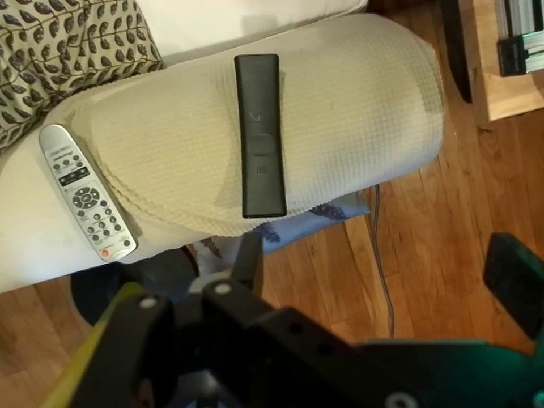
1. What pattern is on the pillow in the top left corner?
It has a pattern of dark leaves on stems against a lighter background.
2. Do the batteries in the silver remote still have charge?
The photo can't show whether its batteries have any charge left.
3. Say how far the printed cloth seen at (299, 229) is from the spot at pixel (529, 254). [cm] Tell me briefly.
Straight line: 100.3 cm.
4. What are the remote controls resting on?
A cream-coloured sofa arm or cushion
5. The printed cloth seen at (299, 229) — depth, in cm? Tell me briefly.
Roughly 113.3 cm from the viewpoint.
